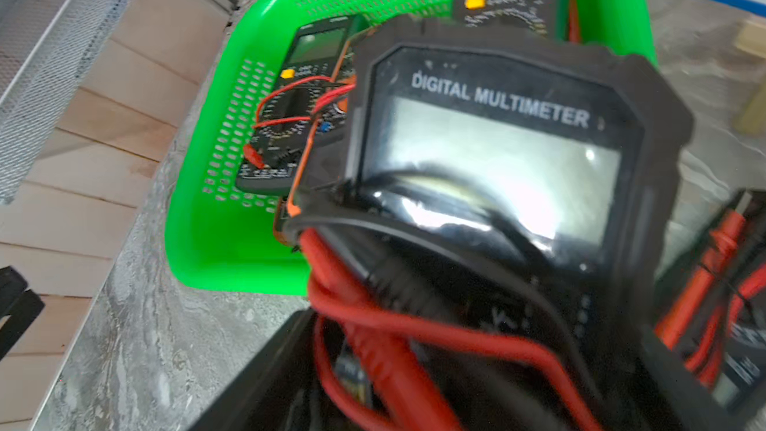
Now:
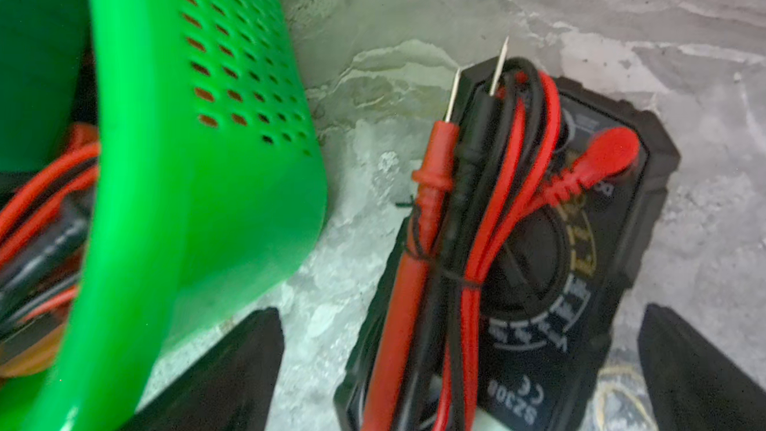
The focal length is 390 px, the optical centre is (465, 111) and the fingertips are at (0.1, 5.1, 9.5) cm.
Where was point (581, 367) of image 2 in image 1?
out of view
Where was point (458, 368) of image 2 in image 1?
[725, 332]
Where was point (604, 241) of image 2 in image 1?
out of view
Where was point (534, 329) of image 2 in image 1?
[759, 336]
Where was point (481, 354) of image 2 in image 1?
[729, 331]
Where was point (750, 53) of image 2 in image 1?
out of view
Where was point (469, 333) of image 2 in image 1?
[731, 319]
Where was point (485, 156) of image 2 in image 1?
[765, 242]
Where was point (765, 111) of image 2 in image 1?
out of view
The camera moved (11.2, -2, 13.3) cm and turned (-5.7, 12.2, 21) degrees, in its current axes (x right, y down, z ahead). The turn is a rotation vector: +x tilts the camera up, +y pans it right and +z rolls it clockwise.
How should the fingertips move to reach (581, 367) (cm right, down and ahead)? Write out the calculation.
Same point in image 1: out of view, so can't triangulate
Depth by eye ≈ 9.7 cm
Right of the camera ≈ 2.9 cm
Down from the camera ≈ 6.0 cm
Offset = (right, down, depth) - fingertips = (2.9, 6.0, 9.7) - (0.1, 5.1, 9.5) = (2.8, 0.9, 0.2) cm
Is that point where the fingertips would close? maybe
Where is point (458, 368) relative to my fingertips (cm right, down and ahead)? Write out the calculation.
Same point in image 1: (725, 332)
Lens distortion: small
With the camera's turn undone = (725, 332) rotated by (5.7, -12.2, -21) degrees = (657, 186)
Disparity in x = 657 - 458 = 199 px
Pixels from centre = 657 - 465 = 192 px
Depth = (focal length · move right - pixels from centre · move ahead) / disparity = (390 · 11.2 - 192 · 13.3) / 199 = (4368 - 2553.6) / 199 = 1814.4 / 199 = 9.1 cm
Right of the camera ≈ -0.2 cm
Down from the camera ≈ 5.6 cm
Offset = (right, down, depth) - fingertips = (-0.2, 5.6, 9.1) - (0.1, 5.1, 9.5) = (-0.3, 0.5, -0.4) cm
Is that point where the fingertips would close? yes
